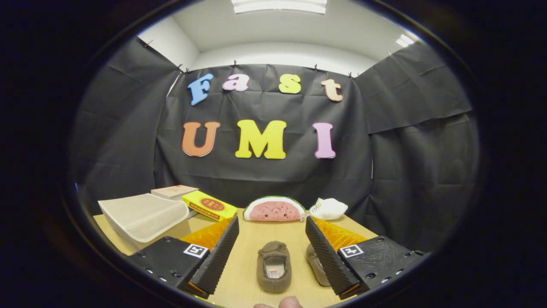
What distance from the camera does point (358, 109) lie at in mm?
982

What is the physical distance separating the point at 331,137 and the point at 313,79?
658mm

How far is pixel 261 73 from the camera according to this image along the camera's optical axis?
1.028 metres

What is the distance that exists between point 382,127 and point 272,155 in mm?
880

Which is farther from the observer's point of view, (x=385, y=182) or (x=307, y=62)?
(x=307, y=62)

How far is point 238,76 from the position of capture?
1.016 metres

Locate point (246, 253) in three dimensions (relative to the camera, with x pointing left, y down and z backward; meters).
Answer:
(0.098, 0.357, -0.318)

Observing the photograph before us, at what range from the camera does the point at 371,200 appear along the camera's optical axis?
0.872 metres

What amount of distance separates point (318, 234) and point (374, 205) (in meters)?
1.084

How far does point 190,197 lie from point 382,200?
1229mm

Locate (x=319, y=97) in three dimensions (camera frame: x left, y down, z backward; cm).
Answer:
(-35.2, -55.9, -102.8)

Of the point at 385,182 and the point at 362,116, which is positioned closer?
the point at 385,182

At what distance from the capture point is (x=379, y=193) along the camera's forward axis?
78.8cm

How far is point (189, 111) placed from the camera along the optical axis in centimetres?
96.7

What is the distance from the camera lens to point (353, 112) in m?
0.997

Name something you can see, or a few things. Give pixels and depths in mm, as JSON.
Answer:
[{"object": "wooden table", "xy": [273, 233], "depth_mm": 487}]

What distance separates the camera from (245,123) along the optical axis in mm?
990

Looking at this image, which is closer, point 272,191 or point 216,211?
point 216,211
